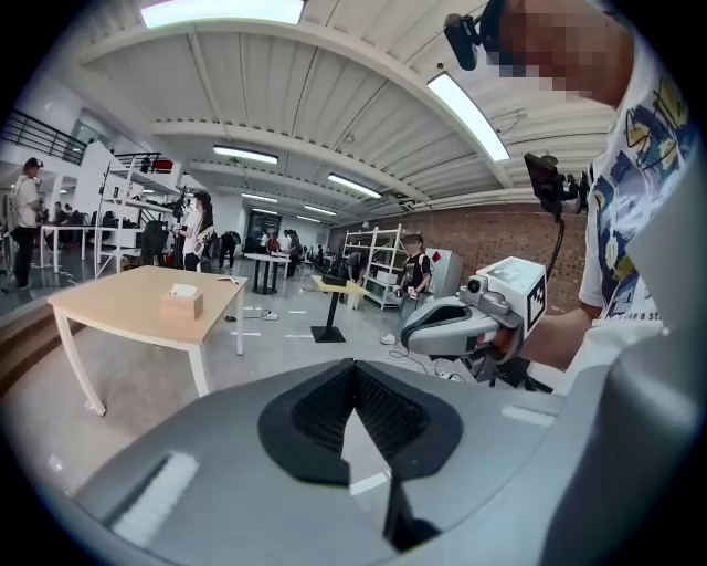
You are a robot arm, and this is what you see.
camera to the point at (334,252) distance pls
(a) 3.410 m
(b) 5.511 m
(b)
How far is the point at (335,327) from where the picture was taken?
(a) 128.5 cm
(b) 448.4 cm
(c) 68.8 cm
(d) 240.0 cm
(d)
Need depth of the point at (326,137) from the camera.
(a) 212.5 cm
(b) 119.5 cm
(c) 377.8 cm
(a)
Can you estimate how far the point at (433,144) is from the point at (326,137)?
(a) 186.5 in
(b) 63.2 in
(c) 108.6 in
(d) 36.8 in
(b)
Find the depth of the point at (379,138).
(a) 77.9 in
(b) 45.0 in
(a)
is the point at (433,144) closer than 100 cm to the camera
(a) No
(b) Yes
(a)
